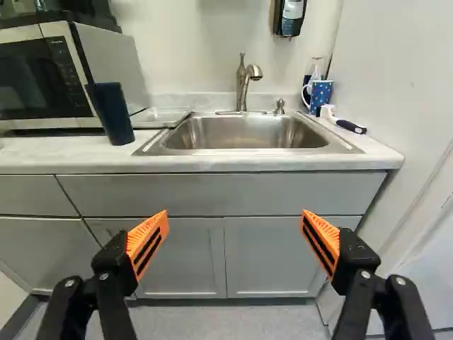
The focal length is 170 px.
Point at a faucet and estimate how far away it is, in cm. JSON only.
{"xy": [245, 83], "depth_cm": 74.4}
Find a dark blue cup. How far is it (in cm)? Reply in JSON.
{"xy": [114, 114], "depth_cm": 48.0}
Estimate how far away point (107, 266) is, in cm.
10.4
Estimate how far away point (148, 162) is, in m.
0.448
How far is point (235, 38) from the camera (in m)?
0.796
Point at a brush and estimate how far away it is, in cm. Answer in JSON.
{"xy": [347, 125], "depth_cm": 61.5}
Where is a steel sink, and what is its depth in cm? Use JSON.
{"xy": [241, 134], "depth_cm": 86.7}
